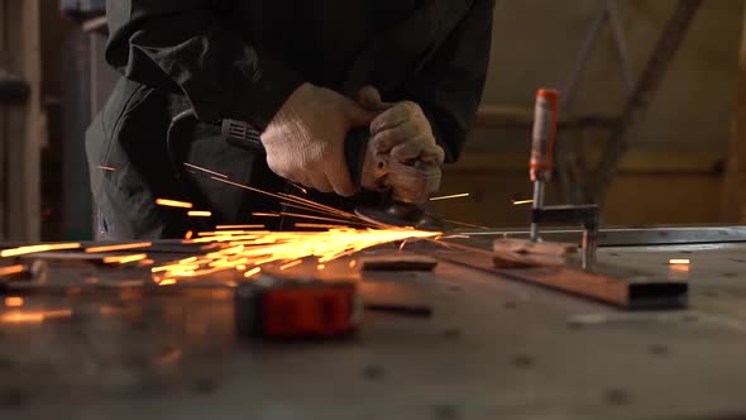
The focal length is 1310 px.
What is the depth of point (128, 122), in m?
1.624
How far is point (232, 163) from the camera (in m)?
1.610
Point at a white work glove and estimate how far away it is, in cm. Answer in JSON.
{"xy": [314, 138], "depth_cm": 145.4}
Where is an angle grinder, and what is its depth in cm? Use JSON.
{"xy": [359, 165], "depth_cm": 148.0}
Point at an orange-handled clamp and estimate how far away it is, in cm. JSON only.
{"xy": [544, 134], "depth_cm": 128.2}
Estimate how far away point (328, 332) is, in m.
1.054
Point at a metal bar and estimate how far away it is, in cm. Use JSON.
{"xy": [584, 281], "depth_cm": 122.4}
